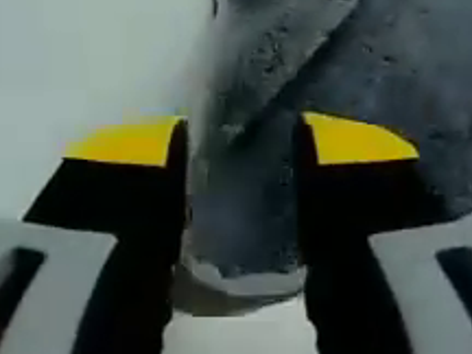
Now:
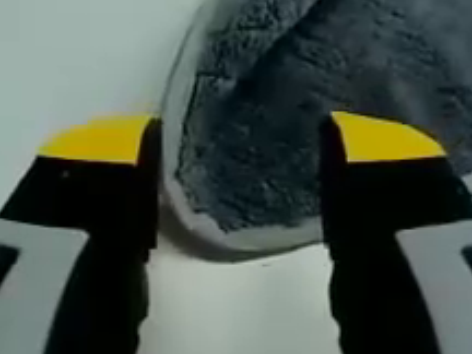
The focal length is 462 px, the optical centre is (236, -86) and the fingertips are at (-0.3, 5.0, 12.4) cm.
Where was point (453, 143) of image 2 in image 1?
[443, 182]
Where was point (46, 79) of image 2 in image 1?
[42, 129]
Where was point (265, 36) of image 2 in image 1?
[264, 85]
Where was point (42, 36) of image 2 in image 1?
[37, 84]
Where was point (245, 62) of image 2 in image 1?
[247, 110]
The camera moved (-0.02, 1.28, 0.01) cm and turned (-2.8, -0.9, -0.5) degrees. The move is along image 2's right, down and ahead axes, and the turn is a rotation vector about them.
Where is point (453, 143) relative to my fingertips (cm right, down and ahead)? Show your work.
Same point in image 1: (443, 182)
Lens distortion: too large to triangulate
Estimated depth ≈ 15.1 cm
Right of the camera ≈ 8.5 cm
Down from the camera ≈ 9.0 cm
From the fingertips = (right, down, depth) - fingertips = (8.5, 9.0, 15.1) - (-0.3, 5.0, 12.4) = (8.8, 4.0, 2.7) cm
Is that point where the fingertips would close? no
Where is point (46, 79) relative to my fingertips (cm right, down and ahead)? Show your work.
Same point in image 1: (42, 129)
Lens distortion: too large to triangulate
Estimated depth ≈ 16.6 cm
Right of the camera ≈ -7.6 cm
Down from the camera ≈ 6.7 cm
From the fingertips = (right, down, depth) - fingertips = (-7.6, 6.7, 16.6) - (-0.3, 5.0, 12.4) = (-7.3, 1.7, 4.2) cm
Is that point where the fingertips would close? no
